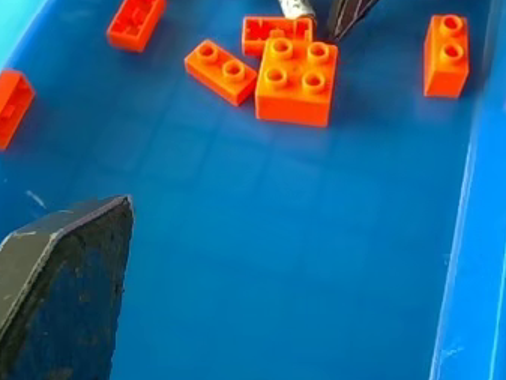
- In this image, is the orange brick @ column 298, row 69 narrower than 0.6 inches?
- No
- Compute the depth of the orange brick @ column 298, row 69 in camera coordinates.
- 9.3 inches
